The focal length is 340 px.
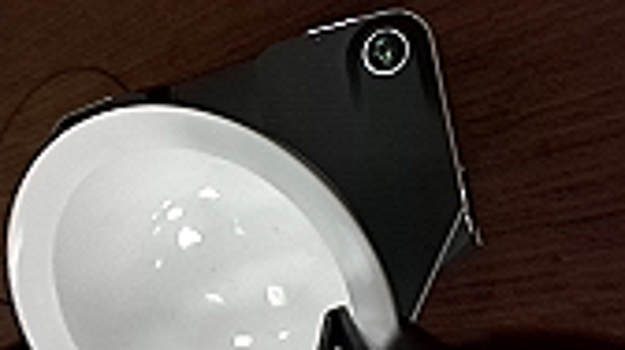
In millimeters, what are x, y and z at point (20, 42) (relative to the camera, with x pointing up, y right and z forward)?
(345, -759, 873)

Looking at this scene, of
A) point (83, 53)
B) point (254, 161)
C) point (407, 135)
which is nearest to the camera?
point (254, 161)

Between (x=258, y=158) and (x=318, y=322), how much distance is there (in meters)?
0.077

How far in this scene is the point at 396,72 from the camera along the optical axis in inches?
15.69

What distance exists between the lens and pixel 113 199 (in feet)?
0.506

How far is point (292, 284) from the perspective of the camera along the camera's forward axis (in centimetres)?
15.2

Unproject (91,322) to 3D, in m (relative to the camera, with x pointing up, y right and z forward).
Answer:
(-0.068, -0.102, 0.156)

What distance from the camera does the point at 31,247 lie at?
0.485ft

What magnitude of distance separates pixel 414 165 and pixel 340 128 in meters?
0.100

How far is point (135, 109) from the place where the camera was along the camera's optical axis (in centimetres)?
13.3

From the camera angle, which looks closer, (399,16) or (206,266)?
(206,266)

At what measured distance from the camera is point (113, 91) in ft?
2.593

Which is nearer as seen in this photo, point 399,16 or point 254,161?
point 254,161

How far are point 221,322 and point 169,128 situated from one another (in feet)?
0.304

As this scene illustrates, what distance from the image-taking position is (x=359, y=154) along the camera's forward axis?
1.349 feet

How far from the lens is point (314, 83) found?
430 millimetres

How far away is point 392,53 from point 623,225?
1.412 feet

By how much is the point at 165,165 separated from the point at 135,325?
0.079 m

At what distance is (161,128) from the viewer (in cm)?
13.6

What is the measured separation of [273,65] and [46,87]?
764 mm

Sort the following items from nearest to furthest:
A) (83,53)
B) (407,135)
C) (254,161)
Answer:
(254,161) → (407,135) → (83,53)

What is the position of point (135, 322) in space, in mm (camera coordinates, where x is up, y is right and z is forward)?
(-70, -84, 159)

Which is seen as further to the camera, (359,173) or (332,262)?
(359,173)
